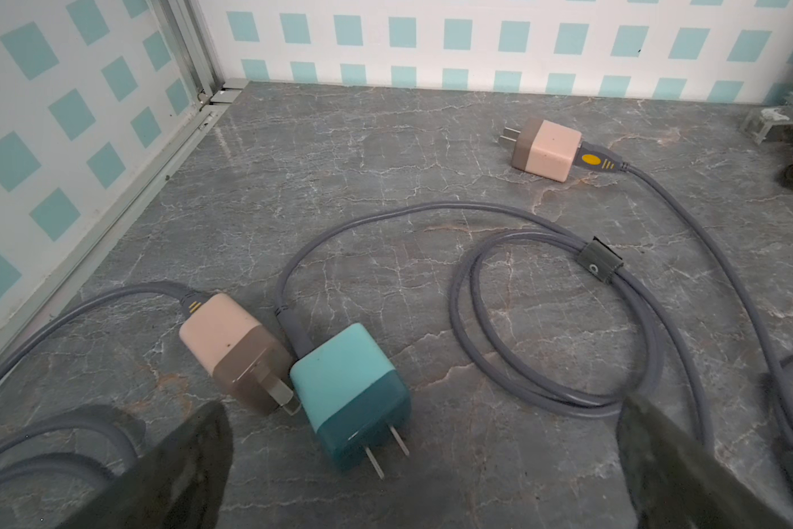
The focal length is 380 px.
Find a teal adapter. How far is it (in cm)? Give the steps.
Position in the image: (349, 398)
Edges: (318, 347), (383, 443)
Span in pixels = sqrt((383 - 318)**2 + (443 - 347)**2) = 116 px
Actual span ~ 5.1 cm
Distance from the camera = focal length * actual span / span in pixels = 380 * 5.1 / 116 = 16.7 cm
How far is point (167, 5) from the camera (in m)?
0.390
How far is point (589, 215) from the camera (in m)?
0.278
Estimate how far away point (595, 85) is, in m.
0.431
